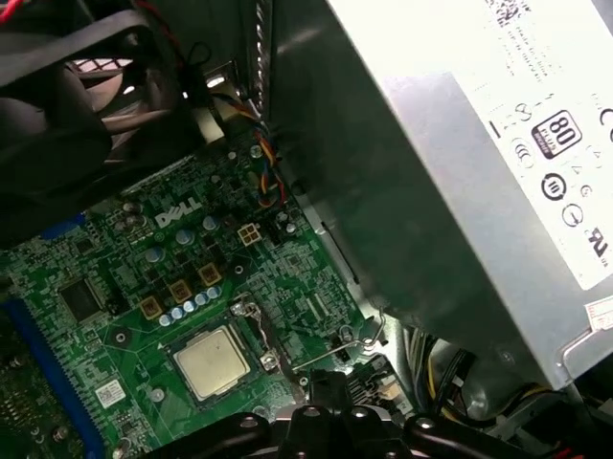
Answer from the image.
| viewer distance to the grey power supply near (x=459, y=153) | 0.088m |
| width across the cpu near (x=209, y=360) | 0.035m |
